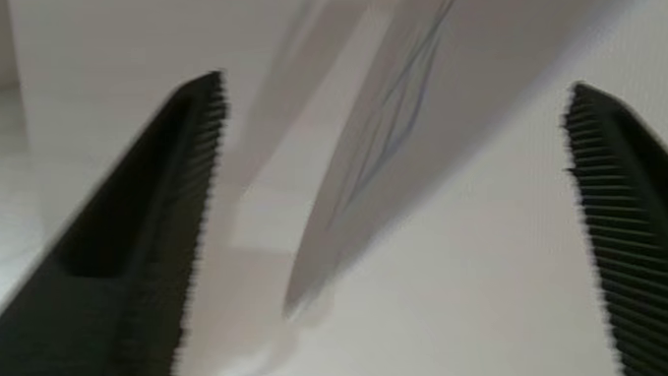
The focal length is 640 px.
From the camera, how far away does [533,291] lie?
0.28 m

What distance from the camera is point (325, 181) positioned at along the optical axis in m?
0.30

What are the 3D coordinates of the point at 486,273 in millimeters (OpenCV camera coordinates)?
(68, 37, 291)

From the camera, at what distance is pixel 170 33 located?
0.26 metres

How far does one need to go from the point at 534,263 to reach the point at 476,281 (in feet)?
0.13

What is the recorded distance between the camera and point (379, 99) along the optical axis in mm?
237

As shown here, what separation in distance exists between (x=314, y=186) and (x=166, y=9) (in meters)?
0.11

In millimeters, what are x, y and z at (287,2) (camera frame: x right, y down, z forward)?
(-17, -65, 219)

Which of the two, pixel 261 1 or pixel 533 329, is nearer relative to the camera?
pixel 261 1

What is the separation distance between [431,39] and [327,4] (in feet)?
0.12

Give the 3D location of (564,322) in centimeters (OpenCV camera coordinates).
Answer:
(10.1, 5.9, 28.9)

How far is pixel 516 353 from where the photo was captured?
1.112 ft

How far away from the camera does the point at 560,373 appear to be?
33.2 cm

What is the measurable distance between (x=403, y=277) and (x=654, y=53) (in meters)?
0.19

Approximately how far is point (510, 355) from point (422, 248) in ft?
0.30

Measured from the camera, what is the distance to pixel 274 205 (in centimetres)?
34.0

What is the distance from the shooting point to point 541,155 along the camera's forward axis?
8.40 inches

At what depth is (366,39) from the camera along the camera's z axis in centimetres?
21.8

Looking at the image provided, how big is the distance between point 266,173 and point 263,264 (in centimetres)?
10.4
